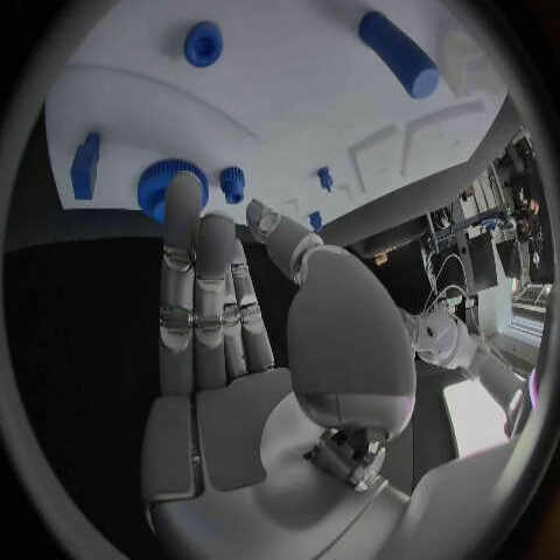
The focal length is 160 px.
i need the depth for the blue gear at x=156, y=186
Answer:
89 mm
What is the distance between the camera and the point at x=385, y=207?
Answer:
308 mm
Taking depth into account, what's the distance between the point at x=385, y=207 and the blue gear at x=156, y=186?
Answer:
423 mm
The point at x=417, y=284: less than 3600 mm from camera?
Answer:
yes
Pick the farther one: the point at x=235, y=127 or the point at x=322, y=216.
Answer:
the point at x=322, y=216
